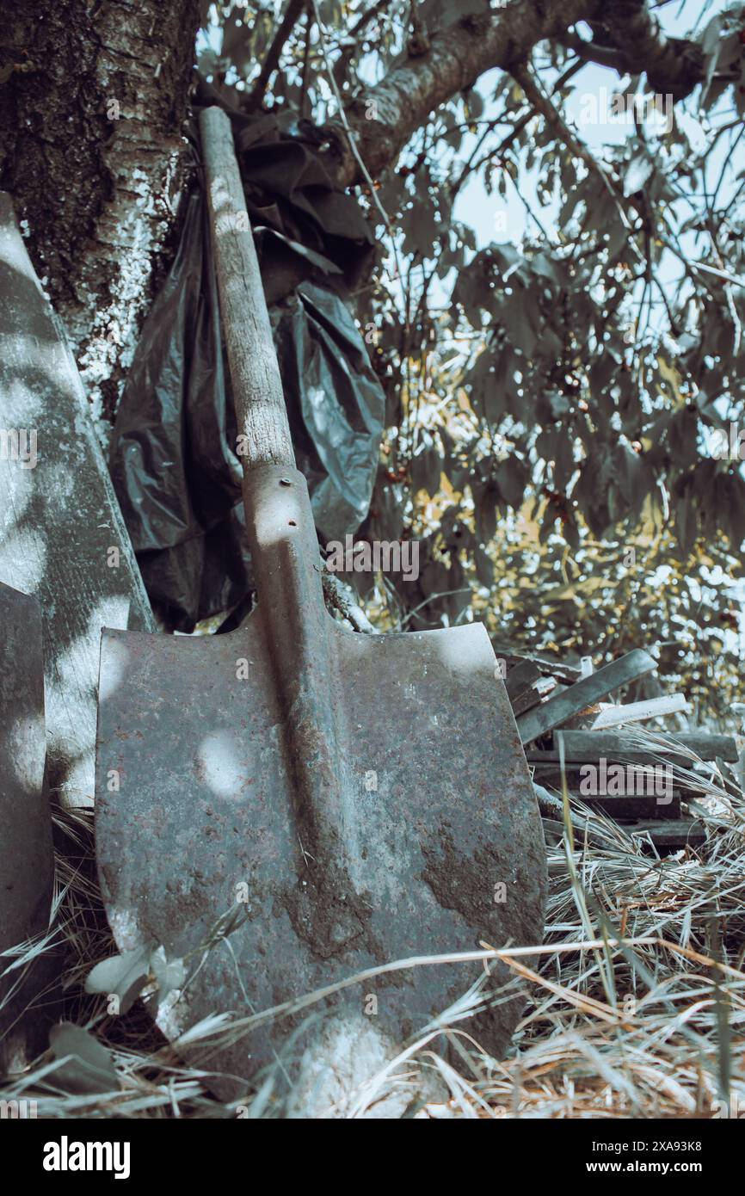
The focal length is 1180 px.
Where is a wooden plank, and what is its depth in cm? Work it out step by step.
Pixel: (615, 800)
Edge pixels: (533, 779), (680, 812)
Apparent size = sqrt((680 - 533)**2 + (812 - 779)**2) = 151 px
Actual size ~ 16.2 cm
Depth = focal length * actual size / apparent size = 1180 * 16.2 / 151 = 126.6 cm
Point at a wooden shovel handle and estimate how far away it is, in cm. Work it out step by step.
Pixel: (243, 305)
Edge pixels: (211, 107), (268, 463)
Apparent size = sqrt((268 - 211)**2 + (463 - 107)**2) = 361 px
Actual size ~ 41.0 cm
Depth = focal length * actual size / apparent size = 1180 * 41.0 / 361 = 134.0 cm
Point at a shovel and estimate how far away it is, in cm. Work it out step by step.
Pixel: (304, 768)
Edge pixels: (204, 115), (347, 1048)
Apparent size = sqrt((347 - 204)**2 + (1048 - 115)**2) = 944 px
Actual size ~ 80.9 cm
Depth = focal length * actual size / apparent size = 1180 * 80.9 / 944 = 101.1 cm
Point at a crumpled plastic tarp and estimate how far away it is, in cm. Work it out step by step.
Pixel: (200, 399)
Edge pixels: (175, 629), (311, 159)
Apparent size = sqrt((311 - 175)**2 + (629 - 159)**2) = 489 px
Actual size ~ 62.6 cm
Depth = focal length * actual size / apparent size = 1180 * 62.6 / 489 = 151.1 cm
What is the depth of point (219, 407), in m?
1.450
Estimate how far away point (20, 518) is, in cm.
123.3
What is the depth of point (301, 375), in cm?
155.7
